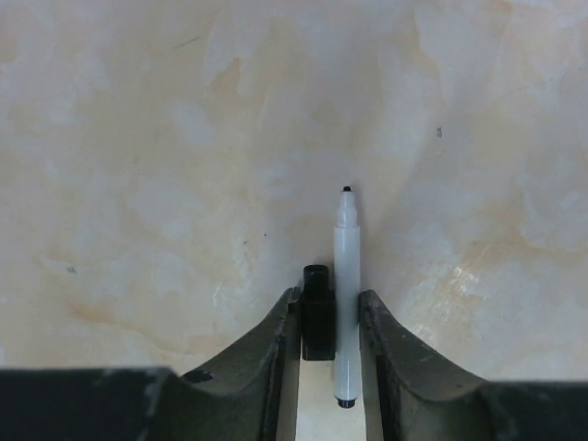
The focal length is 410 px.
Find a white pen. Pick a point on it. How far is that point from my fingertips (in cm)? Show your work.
Where the fingertips would meet: at (333, 301), depth ~ 14.9 cm
White pen: at (347, 228), depth ~ 13.8 cm
Forward = object depth - fingertip depth = 13.8 - 14.9 = -1.1 cm
Right of the fingertips ~ 0.5 cm
Down from the fingertips ~ -2.6 cm
Distance = sqrt(forward**2 + right**2 + down**2) = sqrt((-1.1)**2 + 0.5**2 + (-2.6)**2) = 2.9 cm
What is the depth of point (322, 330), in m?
0.14
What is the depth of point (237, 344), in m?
0.10
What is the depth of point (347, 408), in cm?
16.0
